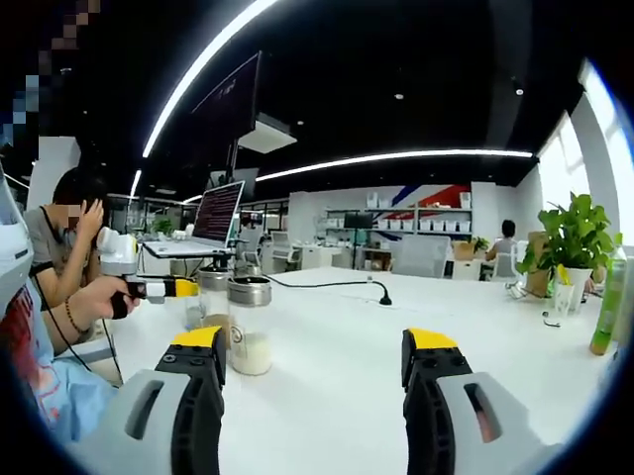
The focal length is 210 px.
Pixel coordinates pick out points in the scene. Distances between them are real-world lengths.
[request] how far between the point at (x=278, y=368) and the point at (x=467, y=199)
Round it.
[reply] 535 centimetres
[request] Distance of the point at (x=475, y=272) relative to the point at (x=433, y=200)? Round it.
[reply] 300 centimetres
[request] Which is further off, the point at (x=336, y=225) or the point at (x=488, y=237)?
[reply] the point at (x=336, y=225)
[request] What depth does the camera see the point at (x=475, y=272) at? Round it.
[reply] 208 centimetres
